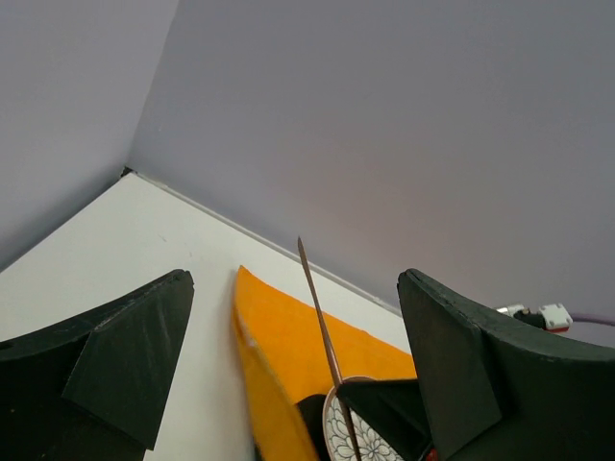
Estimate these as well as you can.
### How far does the camera sit from pixel 126,299?
11.1cm.

### Check whether the distance from the camera to pixel 88,149 exceeds 20cm.
Yes.

### Tell me how far into the scene pixel 258,134 sits, measured from the camera.
70.3cm.

### pixel 233,296 or pixel 280,391 nearer to camera
Pixel 280,391.

### Could you estimate how much farther pixel 572,223 is from the camera than pixel 207,17?
13.3cm.

